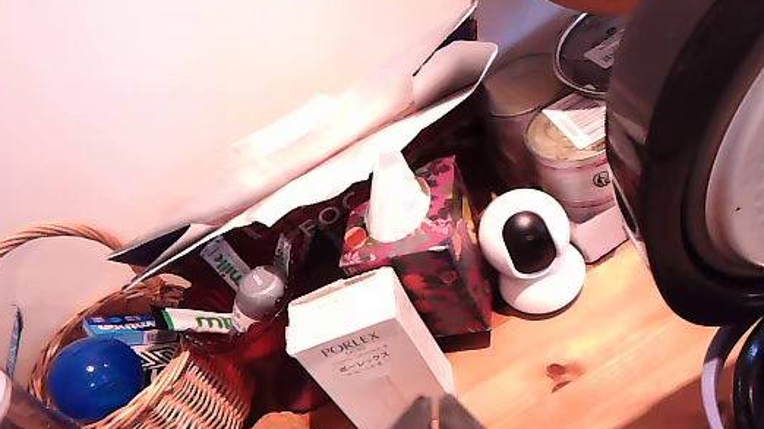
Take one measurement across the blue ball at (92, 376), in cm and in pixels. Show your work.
Physical size ≈ 7.2 cm
Edges: (65, 349), (122, 406)
Size in the image = √((122 − 65)² + (406 − 349)²) = 81 px
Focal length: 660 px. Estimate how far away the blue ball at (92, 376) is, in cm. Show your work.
Depth = focal length × physical size ÷ size in the image = 660 × 7.2 ÷ 81 = 58.7 cm
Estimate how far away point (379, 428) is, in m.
0.584
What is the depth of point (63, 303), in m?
0.795
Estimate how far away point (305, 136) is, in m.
0.573
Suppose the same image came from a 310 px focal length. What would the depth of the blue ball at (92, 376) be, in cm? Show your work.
Depth = focal length × physical size ÷ size in the image = 310 × 7.2 ÷ 81 = 27.6 cm
